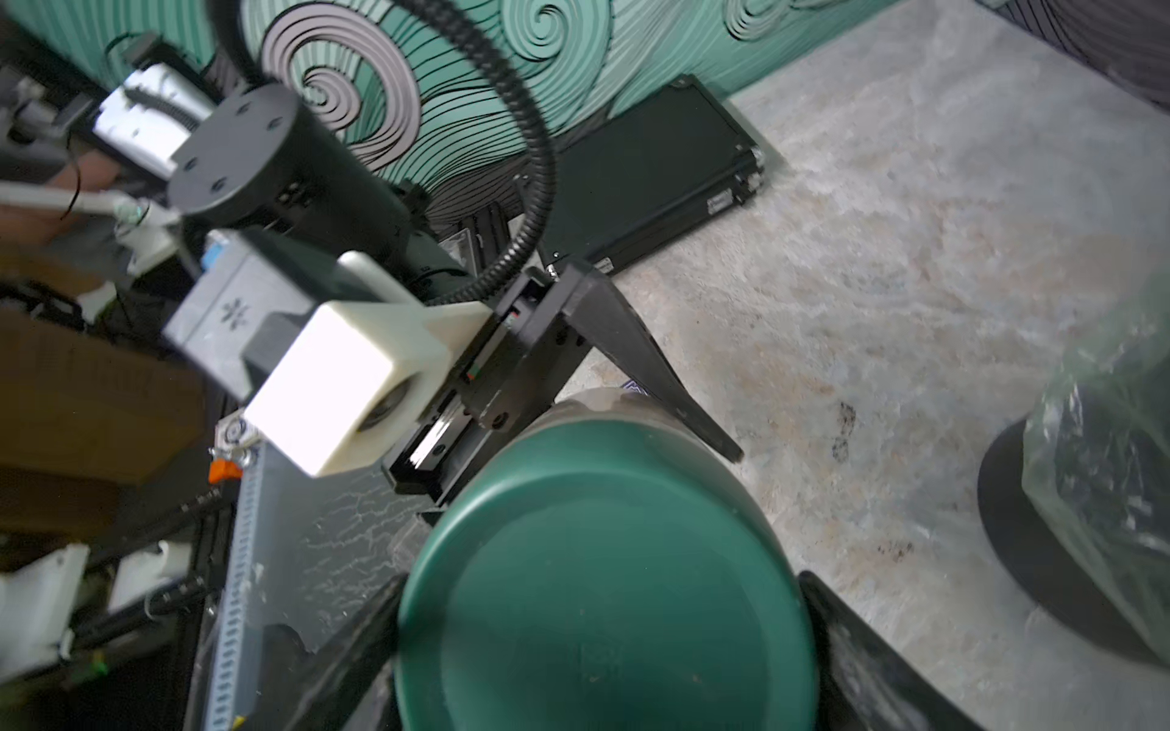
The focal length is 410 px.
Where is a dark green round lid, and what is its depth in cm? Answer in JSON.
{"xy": [603, 595], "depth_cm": 7.6}
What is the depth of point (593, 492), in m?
0.075
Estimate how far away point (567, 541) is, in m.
0.076
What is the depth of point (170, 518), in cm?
62.1
